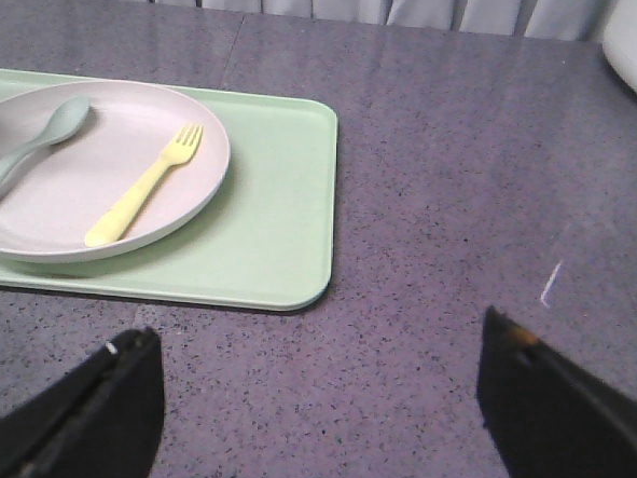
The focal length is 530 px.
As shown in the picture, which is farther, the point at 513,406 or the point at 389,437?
the point at 389,437

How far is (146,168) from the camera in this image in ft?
1.477

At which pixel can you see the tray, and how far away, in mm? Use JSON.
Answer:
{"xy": [284, 188], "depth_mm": 446}

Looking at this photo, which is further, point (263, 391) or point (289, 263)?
point (289, 263)

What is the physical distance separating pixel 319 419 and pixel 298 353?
4.4 cm

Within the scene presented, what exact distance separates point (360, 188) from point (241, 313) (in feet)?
0.536

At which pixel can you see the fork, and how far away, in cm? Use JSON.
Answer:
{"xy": [143, 199], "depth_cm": 41.6}

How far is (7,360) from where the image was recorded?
31.9cm

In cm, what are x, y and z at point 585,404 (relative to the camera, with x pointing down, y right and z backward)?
(2.4, 3.9, -8.0)

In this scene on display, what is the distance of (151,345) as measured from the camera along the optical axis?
4.30 inches

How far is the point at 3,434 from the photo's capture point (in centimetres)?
7.5

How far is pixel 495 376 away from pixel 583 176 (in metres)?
0.445

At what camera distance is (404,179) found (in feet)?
1.543

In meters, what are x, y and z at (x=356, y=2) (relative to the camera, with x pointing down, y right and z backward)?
(-0.310, 0.050, -0.691)

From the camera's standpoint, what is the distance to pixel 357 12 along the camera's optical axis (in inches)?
27.53

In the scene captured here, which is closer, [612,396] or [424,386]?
[612,396]

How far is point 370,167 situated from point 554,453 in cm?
40.5

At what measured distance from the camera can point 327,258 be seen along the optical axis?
383 millimetres

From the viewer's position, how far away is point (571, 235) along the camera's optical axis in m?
0.434
